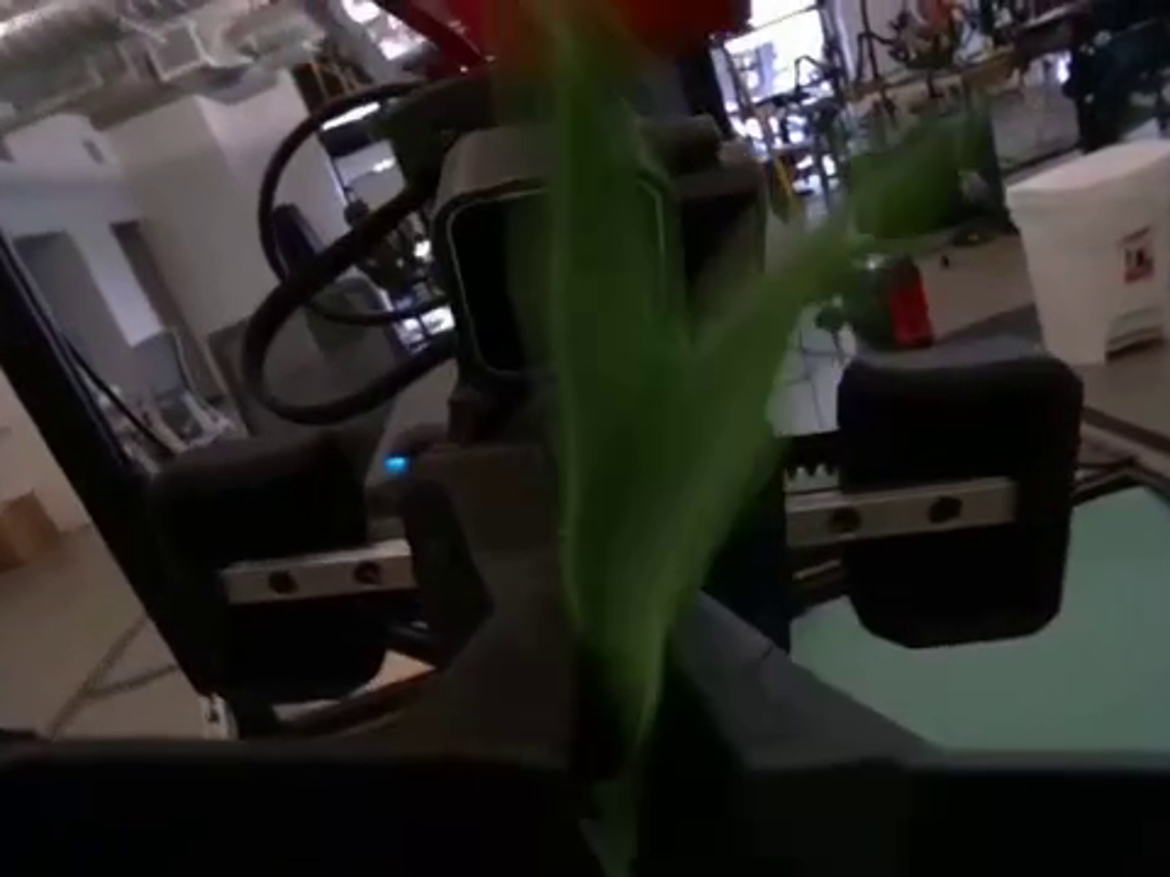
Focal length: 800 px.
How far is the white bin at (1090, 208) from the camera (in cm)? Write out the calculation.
True size ≈ 62.7 cm
Opposite edges: (1087, 155), (1136, 342)
Size in the image = sqrt((1136 - 1087)^2 + (342 - 155)^2) = 193 px
Depth = focal length * true size / size in the image = 800 * 62.7 / 193 = 259.9 cm
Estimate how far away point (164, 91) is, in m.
4.864
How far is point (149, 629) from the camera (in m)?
3.367
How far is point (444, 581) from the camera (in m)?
0.152
